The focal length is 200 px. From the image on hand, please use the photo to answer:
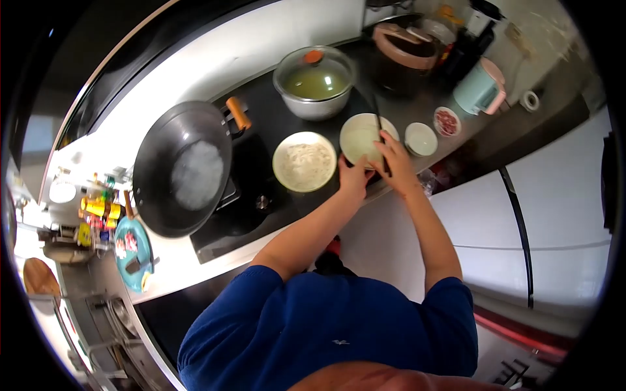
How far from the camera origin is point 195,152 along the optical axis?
55.8 centimetres

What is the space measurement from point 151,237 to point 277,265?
2.141 feet

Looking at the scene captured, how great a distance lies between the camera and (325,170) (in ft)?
1.622

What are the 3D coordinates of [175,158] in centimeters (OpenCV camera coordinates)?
(-45.3, -8.4, 55.4)

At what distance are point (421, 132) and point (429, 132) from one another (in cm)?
2.9

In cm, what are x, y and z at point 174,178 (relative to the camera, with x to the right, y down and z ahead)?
(-44.4, -1.6, 54.2)

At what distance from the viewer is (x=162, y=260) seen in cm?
59.6

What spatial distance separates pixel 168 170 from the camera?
0.520m

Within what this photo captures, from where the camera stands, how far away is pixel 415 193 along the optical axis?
1.314 feet

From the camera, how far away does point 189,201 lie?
0.528 metres

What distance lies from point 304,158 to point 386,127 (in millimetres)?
228

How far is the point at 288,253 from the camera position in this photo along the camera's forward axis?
350 mm

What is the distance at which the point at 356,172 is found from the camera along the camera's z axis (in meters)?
0.445

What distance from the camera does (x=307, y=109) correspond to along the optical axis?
0.505 meters

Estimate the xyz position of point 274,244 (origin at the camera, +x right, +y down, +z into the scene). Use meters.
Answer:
(-0.070, 0.114, 0.361)
